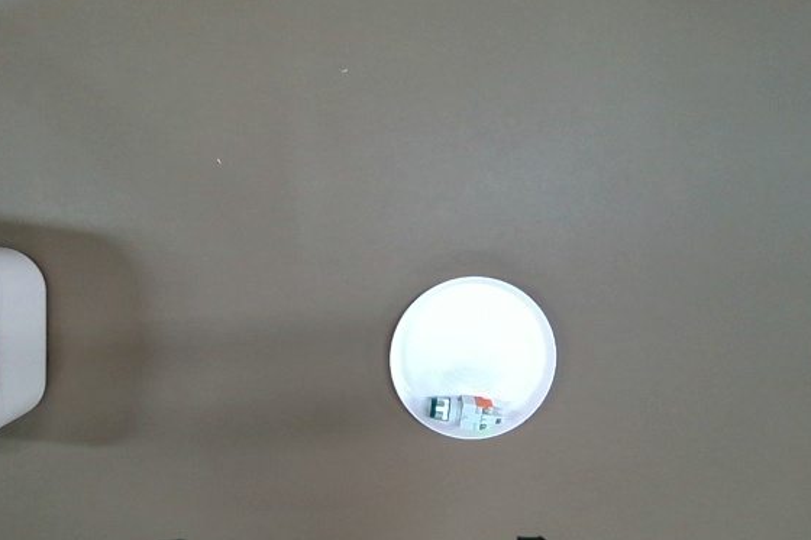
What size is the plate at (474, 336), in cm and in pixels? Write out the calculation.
Actual size ≈ 18.4 cm
Opposite edges: (390, 358), (555, 358)
Size in pixels = 555 - 390 = 165 px
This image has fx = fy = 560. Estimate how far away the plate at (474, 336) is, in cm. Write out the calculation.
Depth = focal length * actual size / size in pixels = 560 * 18.4 / 165 = 62.4 cm
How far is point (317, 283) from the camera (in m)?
0.633
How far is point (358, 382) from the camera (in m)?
0.651
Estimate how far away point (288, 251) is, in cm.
62.8
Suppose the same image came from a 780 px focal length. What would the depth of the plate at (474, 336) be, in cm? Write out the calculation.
Depth = focal length * actual size / size in pixels = 780 * 18.4 / 165 = 87.0 cm
